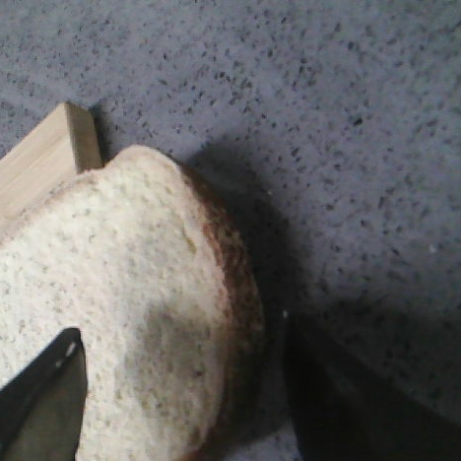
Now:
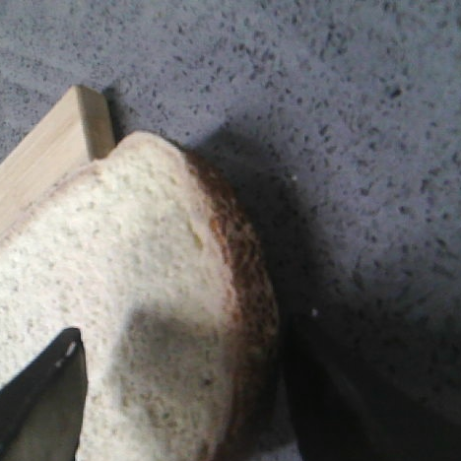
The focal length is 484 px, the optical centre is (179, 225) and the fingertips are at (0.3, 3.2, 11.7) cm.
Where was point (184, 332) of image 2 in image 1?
[178, 328]
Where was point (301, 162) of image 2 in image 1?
[275, 179]
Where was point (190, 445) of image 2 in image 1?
[182, 431]
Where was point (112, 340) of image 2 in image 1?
[107, 337]
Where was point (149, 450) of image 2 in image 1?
[142, 438]
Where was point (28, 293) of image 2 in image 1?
[20, 295]
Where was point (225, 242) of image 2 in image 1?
[217, 246]
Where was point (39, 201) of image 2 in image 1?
[34, 207]
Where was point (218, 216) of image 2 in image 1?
[211, 223]
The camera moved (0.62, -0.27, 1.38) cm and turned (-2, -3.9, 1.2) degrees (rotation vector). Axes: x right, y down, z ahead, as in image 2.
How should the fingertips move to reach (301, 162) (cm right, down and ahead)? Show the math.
Same point in image 1: (275, 179)
Lens distortion: small
Corrected for the turn = (275, 179) rotated by (2, 3.9, -1.2) degrees = (309, 159)
Parallax in x = 309 - 301 = 8 px, too small to triangulate
Depth by eye ≈ 14.2 cm
Right of the camera = (x - centre x) * depth / focal length = (301 - 179) * 14.2 / 484 = 3.6 cm
Down from the camera = (y - centre y) * depth / focal length = (162 - 225) * 14.2 / 484 = -1.8 cm
From the fingertips = (right, down, depth) - fingertips = (3.6, -1.8, 14.2) - (0.3, 3.2, 11.7) = (3.3, -5.0, 2.5) cm
Between the fingers? no
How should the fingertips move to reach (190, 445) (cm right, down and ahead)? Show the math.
Same point in image 1: (182, 431)
Lens distortion: small
Corrected for the turn = (182, 431) rotated by (2, 3.9, -1.2) degrees = (219, 411)
Parallax in y = 411 - 445 = -34 px
Pixels from centre = 411 - 225 = 186 px
Depth = (focal length * move down - pixels from centre * move ahead) / parallax = (484 * (-0.27) - 186 * 1.38) / (-34) = (-130.68 - 256.68) / (-34) = -387.36 / (-34) = 11.4 cm
Right of the camera = (x - centre x) * depth / focal length = (190 - 179) * 11.4 / 484 = 0.3 cm
Down from the camera = (y - centre y) * depth / focal length = (445 - 225) * 11.4 / 484 = 5.2 cm
From the fingertips = (right, down, depth) - fingertips = (0.3, 5.2, 11.4) - (0.3, 3.2, 11.7) = (0.0, 2.0, -0.3) cm
Between the fingers? maybe
